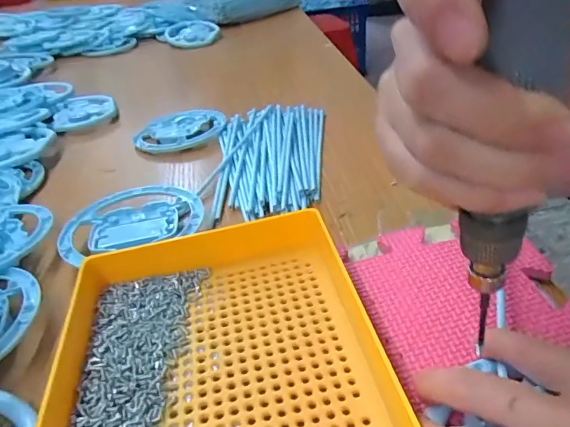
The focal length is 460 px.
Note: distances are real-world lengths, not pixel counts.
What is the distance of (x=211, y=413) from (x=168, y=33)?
859mm

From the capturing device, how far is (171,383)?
0.229 m

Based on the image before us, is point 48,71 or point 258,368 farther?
point 48,71

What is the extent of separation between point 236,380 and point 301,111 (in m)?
0.368

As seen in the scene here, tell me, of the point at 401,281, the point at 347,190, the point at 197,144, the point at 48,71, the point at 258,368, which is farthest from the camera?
the point at 48,71

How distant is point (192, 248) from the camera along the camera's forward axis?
290mm

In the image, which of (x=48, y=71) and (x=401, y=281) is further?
(x=48, y=71)

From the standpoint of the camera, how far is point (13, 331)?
0.888ft

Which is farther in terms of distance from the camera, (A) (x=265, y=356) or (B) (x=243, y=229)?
(B) (x=243, y=229)

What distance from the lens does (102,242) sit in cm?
34.9

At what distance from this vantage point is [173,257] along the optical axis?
29.1 centimetres

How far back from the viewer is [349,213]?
1.220 ft

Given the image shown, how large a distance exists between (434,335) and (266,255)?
0.114 meters

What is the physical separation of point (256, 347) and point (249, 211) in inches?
5.96

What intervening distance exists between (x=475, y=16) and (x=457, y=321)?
0.188 metres

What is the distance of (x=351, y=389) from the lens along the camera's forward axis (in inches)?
8.41

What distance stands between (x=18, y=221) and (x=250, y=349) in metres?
0.253

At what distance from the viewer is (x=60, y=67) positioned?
84.2cm

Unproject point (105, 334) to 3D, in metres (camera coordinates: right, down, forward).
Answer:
(-0.097, 0.067, 0.253)

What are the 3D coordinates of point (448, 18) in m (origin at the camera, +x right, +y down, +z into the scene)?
(0.040, -0.048, 0.112)

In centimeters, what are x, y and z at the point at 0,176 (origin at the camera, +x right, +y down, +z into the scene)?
(-27.0, -3.4, 44.7)

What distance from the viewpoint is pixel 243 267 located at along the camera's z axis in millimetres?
297

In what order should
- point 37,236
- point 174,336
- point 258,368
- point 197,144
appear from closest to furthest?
point 258,368, point 174,336, point 37,236, point 197,144
